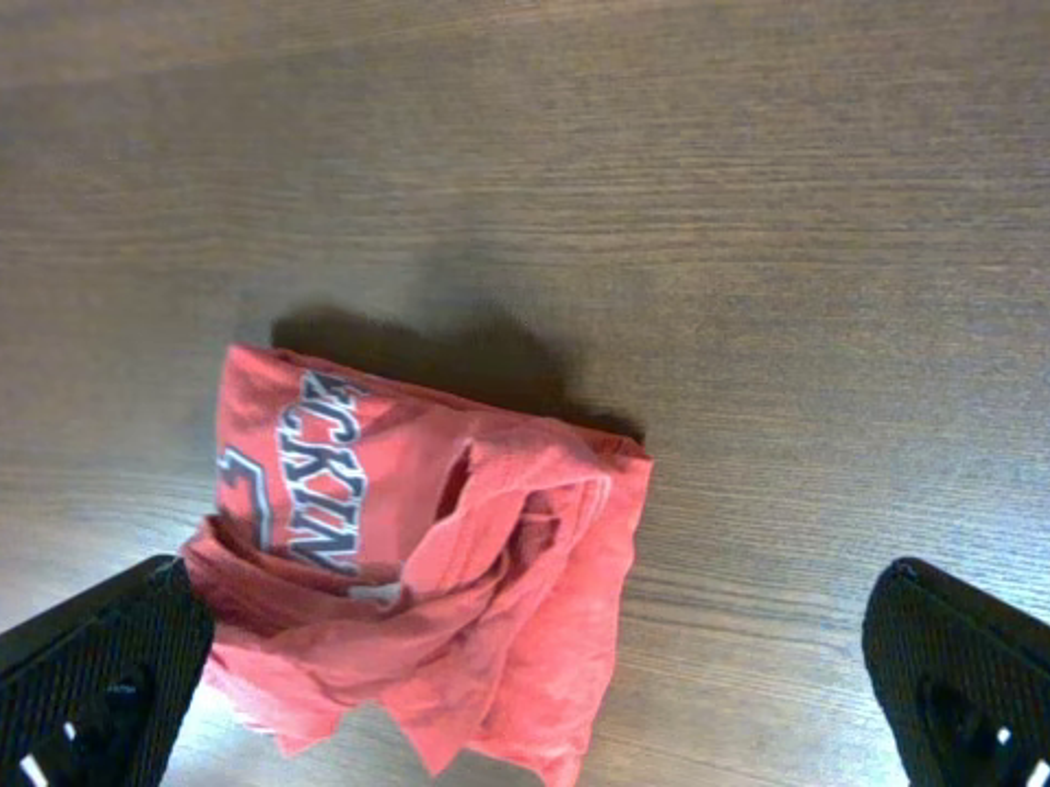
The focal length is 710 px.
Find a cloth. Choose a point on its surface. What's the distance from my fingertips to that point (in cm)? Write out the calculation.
Where the fingertips would meet: pixel (532, 651), depth ≈ 9.5 cm
Cloth: pixel (440, 571), depth ≈ 26.9 cm
Forward = object depth − fingertip depth = 26.9 − 9.5 = 17.4 cm
Right of the fingertips ≈ -3.5 cm
Down from the fingertips ≈ 3.4 cm
Total distance = √(forward² + right² + down²) = √(17.4² + (-3.5)² + 3.4²) = 18.1 cm
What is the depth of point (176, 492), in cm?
43.9
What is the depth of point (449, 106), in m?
0.332
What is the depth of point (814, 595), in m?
0.313
